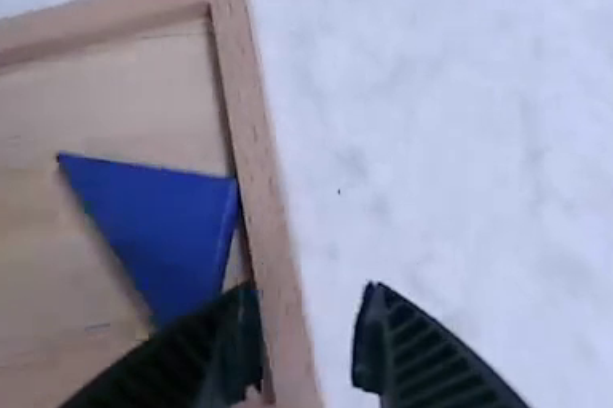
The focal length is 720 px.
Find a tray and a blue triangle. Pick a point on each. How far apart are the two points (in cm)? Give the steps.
Tray: at (256, 150), depth ≈ 17.6 cm
Blue triangle: at (154, 223), depth ≈ 17.7 cm
Gap in the image plane ≈ 3.1 cm
Depth gap = 17.7 − 17.6 = 0.1 cm
Total distance = √(gap in the image plane² + depth gap²) = √(3.1² + 0.1²) = 3.1 cm
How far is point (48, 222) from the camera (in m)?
0.188
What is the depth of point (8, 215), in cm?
19.0
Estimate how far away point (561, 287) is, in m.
0.169
